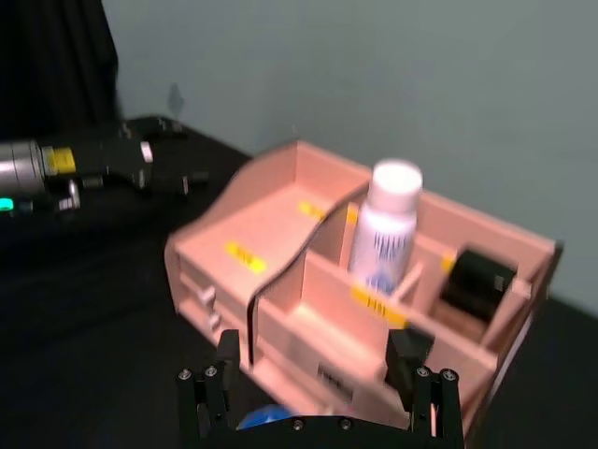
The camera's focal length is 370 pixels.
How long would a straight line from pixel <354, 428> to pixel <483, 324> be in centimetres?
18.9
is pixel <354, 428> behind pixel <559, 66> depth-wise
No
Pixel <100, 324> closer than pixel <398, 319>?
No
What's the distance to pixel <483, 324> from the camera position in centimetres?
25.6
need distance pixel <398, 319> to pixel <281, 116>
[centimetres]
45.2
